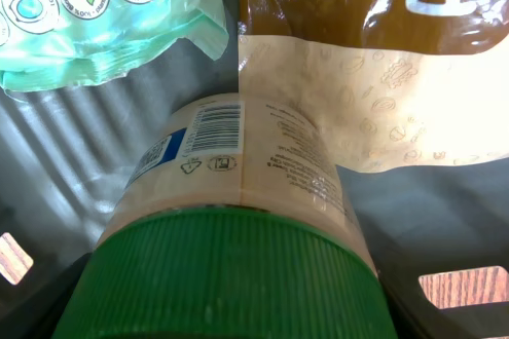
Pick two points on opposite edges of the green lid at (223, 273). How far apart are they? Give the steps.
Physical size ≈ 5.7 cm
Endpoints: (83, 273), (372, 273)
Apparent size = 372 − 83 = 289 px
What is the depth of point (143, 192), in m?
0.07
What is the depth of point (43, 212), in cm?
14.7
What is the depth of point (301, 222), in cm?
6.2
